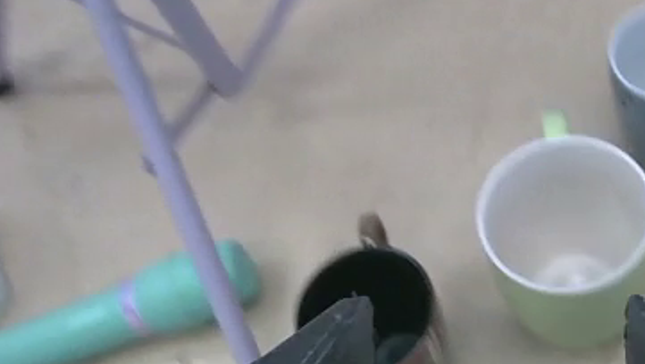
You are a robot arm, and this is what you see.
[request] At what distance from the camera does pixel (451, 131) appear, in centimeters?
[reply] About 50 centimeters
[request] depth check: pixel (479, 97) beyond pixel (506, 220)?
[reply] Yes
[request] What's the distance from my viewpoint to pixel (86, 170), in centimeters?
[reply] About 59 centimeters
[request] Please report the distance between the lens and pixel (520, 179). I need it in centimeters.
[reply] About 36 centimeters
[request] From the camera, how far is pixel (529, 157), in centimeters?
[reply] About 36 centimeters
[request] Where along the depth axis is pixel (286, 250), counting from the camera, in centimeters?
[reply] About 49 centimeters
